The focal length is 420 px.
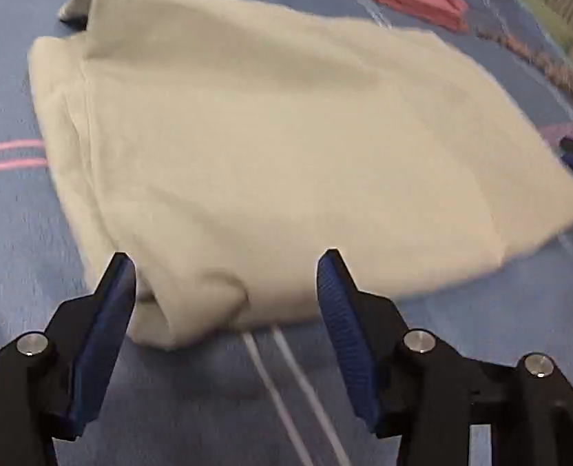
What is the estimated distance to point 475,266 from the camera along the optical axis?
0.770ft

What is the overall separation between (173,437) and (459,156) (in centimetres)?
27.2

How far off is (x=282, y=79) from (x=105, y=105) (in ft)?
0.395

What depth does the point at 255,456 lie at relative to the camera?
0.141 m

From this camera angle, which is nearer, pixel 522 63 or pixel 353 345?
pixel 353 345

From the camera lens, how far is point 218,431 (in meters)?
0.143

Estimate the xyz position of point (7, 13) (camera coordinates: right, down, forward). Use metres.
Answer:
(-0.201, -0.153, 0.230)

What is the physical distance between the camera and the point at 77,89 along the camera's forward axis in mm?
189

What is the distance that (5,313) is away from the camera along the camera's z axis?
0.438 ft

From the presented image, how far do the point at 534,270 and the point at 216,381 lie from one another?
0.237 meters

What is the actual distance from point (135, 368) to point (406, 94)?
292 millimetres

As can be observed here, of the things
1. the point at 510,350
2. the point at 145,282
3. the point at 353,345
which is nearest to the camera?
the point at 353,345

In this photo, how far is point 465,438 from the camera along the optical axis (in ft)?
0.199

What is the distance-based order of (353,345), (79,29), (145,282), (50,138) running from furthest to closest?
1. (79,29)
2. (50,138)
3. (145,282)
4. (353,345)

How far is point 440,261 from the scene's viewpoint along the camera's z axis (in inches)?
8.77

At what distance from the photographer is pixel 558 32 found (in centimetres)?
98.9

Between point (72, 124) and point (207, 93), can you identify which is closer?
point (72, 124)

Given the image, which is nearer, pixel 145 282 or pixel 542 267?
pixel 145 282

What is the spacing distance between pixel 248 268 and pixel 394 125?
0.177 meters

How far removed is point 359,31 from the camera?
1.235 ft

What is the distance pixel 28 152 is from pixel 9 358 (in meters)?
0.145

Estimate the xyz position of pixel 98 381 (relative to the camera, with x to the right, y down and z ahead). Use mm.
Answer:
(-38, 33, 80)

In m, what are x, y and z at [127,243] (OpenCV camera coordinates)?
(-0.059, 0.005, 0.153)
